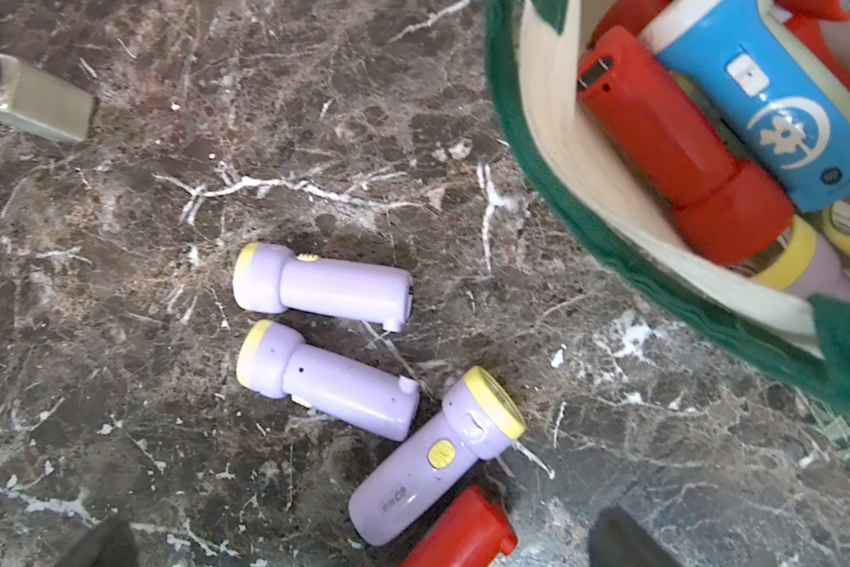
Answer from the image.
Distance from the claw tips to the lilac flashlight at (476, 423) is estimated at 0.24 meters.
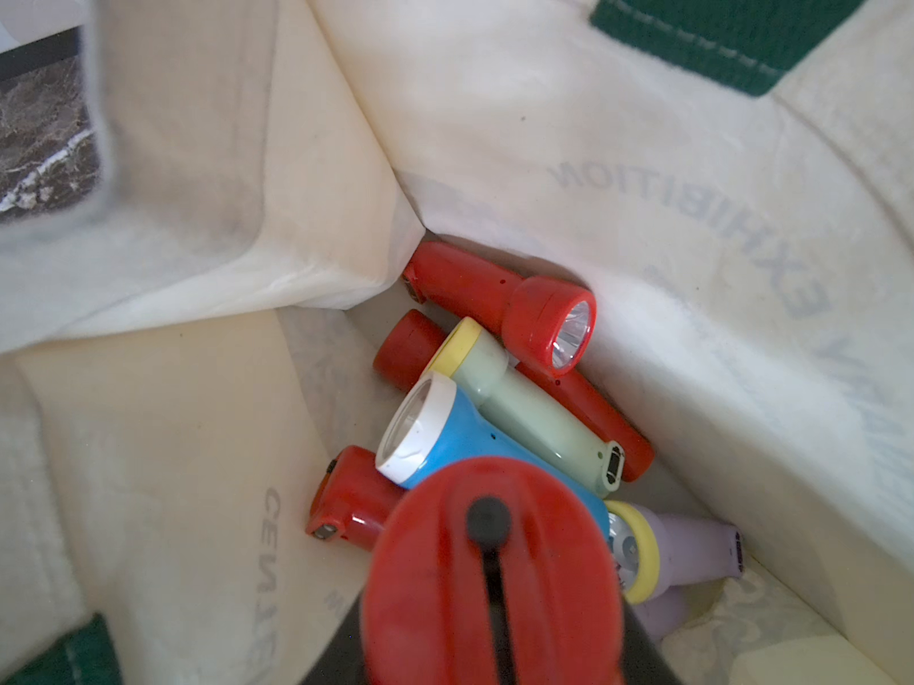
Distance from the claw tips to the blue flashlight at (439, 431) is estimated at 0.08 meters.
